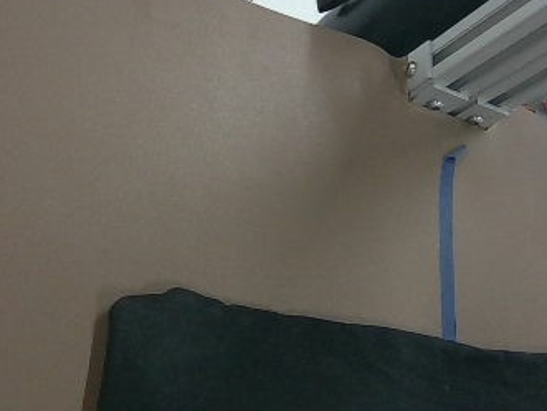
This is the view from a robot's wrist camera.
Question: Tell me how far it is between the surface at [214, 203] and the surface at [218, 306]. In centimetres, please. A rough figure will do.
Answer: Looks like 5 cm.

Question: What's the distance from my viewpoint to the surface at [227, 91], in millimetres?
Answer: Estimated at 404 mm.

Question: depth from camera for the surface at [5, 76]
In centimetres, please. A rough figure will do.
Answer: 35 cm from the camera.

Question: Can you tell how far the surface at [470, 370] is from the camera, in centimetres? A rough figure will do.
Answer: 42 cm or so.

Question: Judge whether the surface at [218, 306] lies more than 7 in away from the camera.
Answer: Yes

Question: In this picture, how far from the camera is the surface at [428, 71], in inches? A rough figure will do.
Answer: It's 18 in away.

